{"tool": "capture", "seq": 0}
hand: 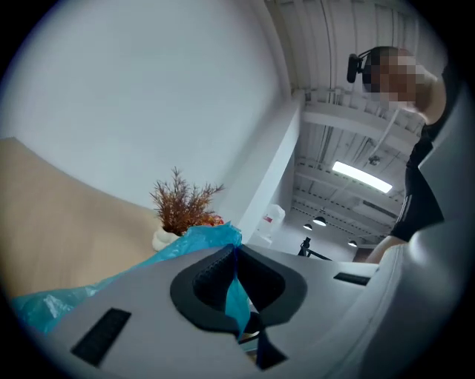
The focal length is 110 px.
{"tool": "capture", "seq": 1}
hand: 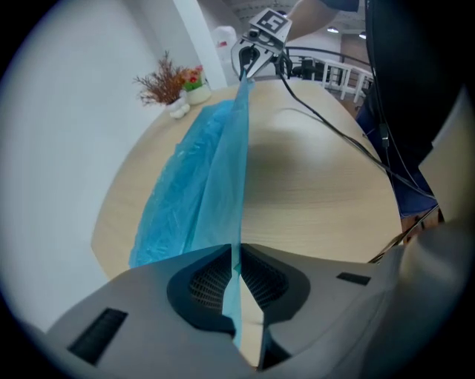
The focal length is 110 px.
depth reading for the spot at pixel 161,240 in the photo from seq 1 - 7.8in
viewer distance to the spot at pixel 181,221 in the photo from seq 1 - 8.1in
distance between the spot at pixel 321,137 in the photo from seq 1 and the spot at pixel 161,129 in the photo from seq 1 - 25.6in
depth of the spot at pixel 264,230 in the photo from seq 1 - 6.7in
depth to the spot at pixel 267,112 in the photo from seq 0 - 44.8in
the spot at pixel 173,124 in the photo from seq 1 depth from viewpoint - 17.5in
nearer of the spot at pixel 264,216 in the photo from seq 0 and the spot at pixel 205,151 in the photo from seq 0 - the spot at pixel 205,151 in the photo from seq 0
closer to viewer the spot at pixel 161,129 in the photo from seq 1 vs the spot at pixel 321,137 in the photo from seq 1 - the spot at pixel 321,137 in the photo from seq 1
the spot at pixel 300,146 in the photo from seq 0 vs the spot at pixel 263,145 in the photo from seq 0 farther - the spot at pixel 300,146 in the photo from seq 0
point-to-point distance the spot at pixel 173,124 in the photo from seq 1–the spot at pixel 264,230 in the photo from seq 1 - 22.6in
